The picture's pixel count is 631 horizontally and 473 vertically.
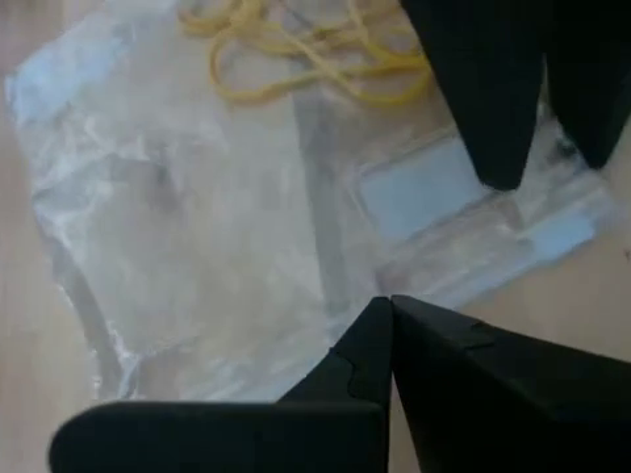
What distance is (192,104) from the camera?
15.7 cm

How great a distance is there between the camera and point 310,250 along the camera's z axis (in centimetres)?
13.2

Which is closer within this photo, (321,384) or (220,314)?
(321,384)

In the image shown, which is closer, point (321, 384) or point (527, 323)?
point (321, 384)

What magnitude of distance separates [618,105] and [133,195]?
151 millimetres

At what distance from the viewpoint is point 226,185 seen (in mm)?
145

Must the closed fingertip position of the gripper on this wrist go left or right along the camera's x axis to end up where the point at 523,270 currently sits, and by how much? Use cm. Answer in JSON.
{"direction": "right", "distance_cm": 3.9}

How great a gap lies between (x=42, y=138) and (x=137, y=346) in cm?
9.2

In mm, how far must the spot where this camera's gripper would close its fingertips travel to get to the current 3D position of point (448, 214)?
36

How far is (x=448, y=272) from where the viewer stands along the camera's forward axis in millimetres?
120

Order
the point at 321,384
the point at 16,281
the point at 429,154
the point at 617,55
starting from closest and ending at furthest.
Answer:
the point at 321,384 → the point at 617,55 → the point at 429,154 → the point at 16,281

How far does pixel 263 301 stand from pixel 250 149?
5.2cm

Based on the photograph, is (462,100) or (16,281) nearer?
(462,100)

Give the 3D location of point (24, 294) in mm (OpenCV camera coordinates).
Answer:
(-100, 20, 154)

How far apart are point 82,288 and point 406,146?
0.118m

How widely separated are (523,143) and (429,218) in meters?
0.033

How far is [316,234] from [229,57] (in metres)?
0.077

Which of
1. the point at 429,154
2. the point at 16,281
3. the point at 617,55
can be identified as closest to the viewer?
the point at 617,55

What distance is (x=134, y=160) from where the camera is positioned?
0.157 metres

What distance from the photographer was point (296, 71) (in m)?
0.149

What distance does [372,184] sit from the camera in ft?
0.433

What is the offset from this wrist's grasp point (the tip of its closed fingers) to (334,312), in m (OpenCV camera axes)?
(-0.013, 0.003, 0.017)

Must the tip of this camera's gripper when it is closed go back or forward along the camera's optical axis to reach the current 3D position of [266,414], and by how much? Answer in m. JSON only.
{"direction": "back", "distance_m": 0.072}

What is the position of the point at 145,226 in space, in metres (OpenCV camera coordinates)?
(-0.057, -0.003, 0.149)

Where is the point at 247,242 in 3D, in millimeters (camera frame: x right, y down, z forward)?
(-21, 2, 138)

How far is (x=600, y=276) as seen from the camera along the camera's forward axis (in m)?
0.109

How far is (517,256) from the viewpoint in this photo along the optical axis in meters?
0.116
